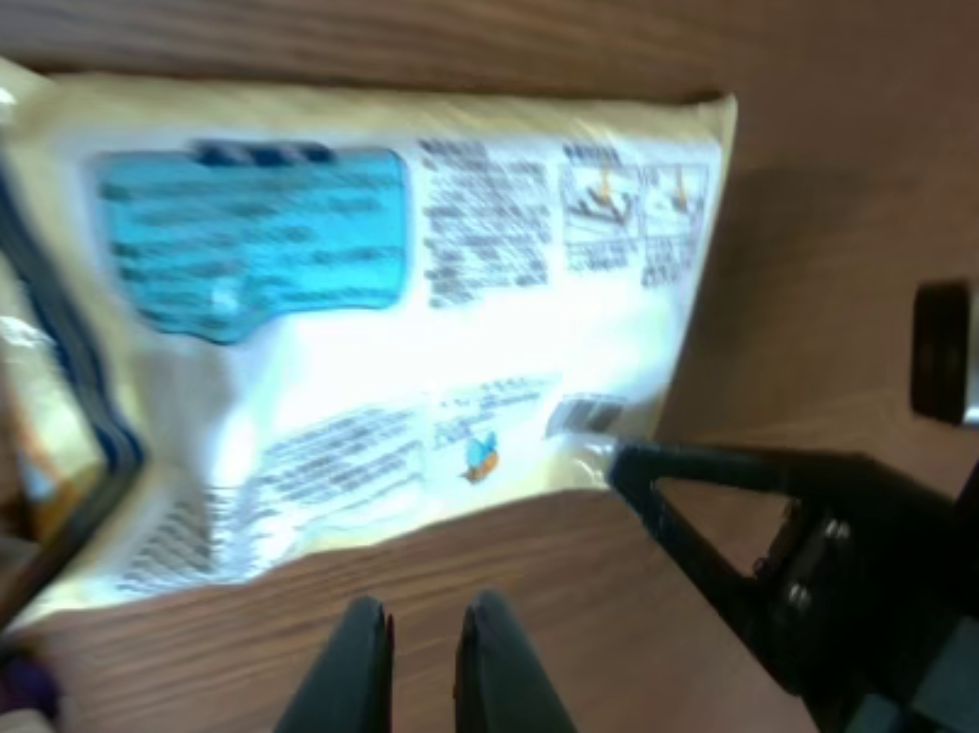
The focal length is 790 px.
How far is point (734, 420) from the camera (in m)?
0.36
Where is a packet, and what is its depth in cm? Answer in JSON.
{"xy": [334, 291], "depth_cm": 15.5}
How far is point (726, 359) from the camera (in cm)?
32.8
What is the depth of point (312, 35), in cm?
16.8
